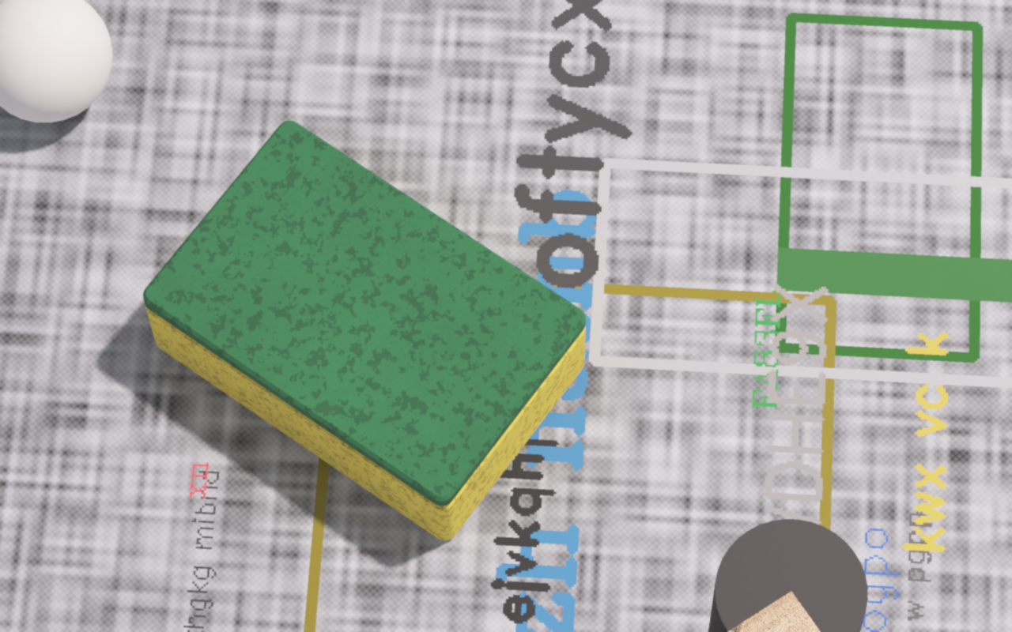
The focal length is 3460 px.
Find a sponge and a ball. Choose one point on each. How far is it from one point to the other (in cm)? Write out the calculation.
Sponge: at (367, 329), depth: about 96.8 cm
Ball: at (51, 58), depth: about 100.1 cm
Gap across the image: about 12.1 cm
Depth gap = 100.1 - 96.8 = 3.3 cm
Total distance = sqrt(gap across the image^2 + depth gap^2) = sqrt(12.1^2 + 3.3^2) = 12.5 cm
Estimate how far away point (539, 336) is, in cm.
96.7
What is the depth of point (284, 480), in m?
0.990
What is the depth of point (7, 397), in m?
1.001
